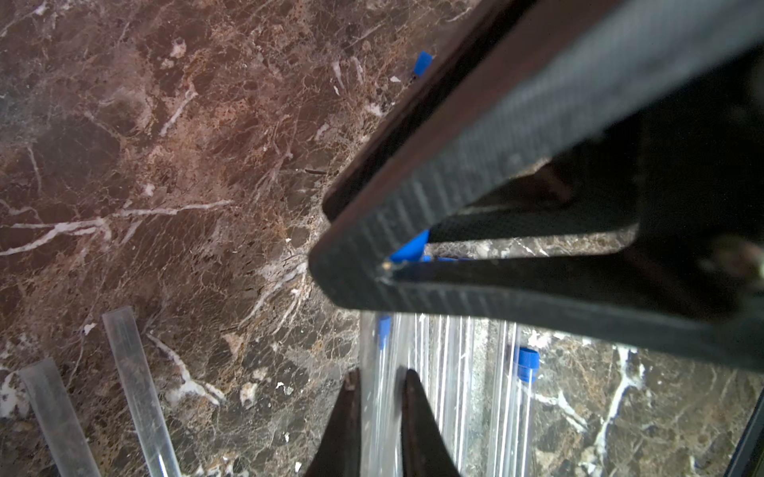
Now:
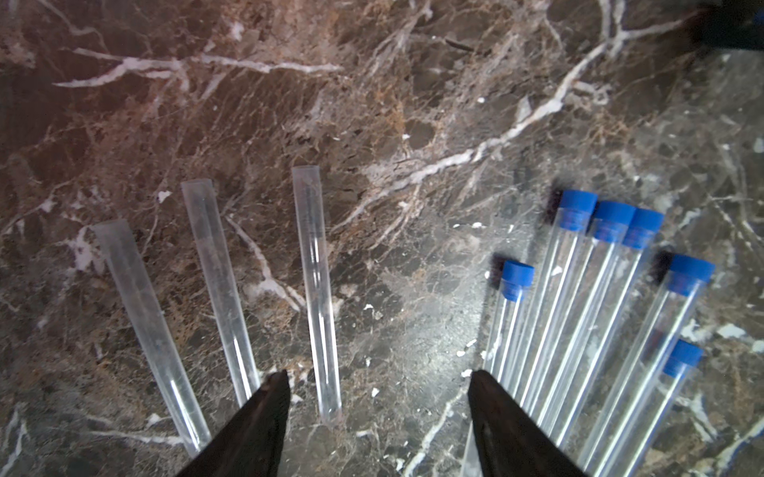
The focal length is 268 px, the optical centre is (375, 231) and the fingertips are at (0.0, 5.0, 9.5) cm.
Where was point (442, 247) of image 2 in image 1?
[332, 318]
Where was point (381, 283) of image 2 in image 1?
[287, 361]
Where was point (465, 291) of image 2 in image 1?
[358, 350]
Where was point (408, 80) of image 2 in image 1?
[283, 200]
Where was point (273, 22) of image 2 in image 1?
[177, 179]
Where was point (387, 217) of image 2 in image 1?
[283, 304]
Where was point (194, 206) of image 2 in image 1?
[116, 332]
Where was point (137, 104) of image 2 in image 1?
[65, 257]
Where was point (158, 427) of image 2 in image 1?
out of view
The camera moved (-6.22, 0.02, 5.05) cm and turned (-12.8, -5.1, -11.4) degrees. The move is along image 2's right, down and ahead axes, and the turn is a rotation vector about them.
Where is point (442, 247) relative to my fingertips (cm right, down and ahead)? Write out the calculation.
Same point in image 1: (332, 318)
Lens distortion: small
With the camera's turn undone = (332, 318) rotated by (12.8, 5.1, 11.4) degrees = (348, 248)
Parallax in x = 348 - 442 = -94 px
Pixels from centre = 348 - 375 = -27 px
Depth = (focal length * move right - pixels from centre * move ahead) / parallax = (268 * (-6.22) - (-27) * 5.05) / (-94) = (-1666.96 - (-136.35)) / (-94) = -1530.61 / (-94) = 16.3 cm
Right of the camera = (x - centre x) * depth / focal length = (442 - 375) * 16.3 / 268 = 4.1 cm
Down from the camera = (y - centre y) * depth / focal length = (247 - 231) * 16.3 / 268 = 1.0 cm
Offset = (right, down, depth) - fingertips = (4.1, 1.0, 16.3) - (0.0, 5.0, 9.5) = (4.1, -4.0, 6.8) cm
Between the fingers? no
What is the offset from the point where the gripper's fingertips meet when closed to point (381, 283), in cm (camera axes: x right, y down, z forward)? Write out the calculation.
Same point in image 1: (287, 361)
Lens distortion: small
With the camera's turn undone = (287, 361) rotated by (12.8, 5.1, 11.4) degrees = (302, 276)
Parallax in x = 302 - 381 = -79 px
Pixels from centre = 302 - 375 = -73 px
Depth = (focal length * move right - pixels from centre * move ahead) / parallax = (268 * (-6.22) - (-73) * 5.05) / (-79) = (-1666.96 - (-368.65)) / (-79) = -1298.31 / (-79) = 16.4 cm
Right of the camera ~ 0.3 cm
Down from the camera ~ 3.0 cm
Offset = (right, down, depth) - fingertips = (0.3, 3.0, 16.4) - (0.0, 5.0, 9.5) = (0.3, -2.0, 6.9) cm
Between the fingers? no
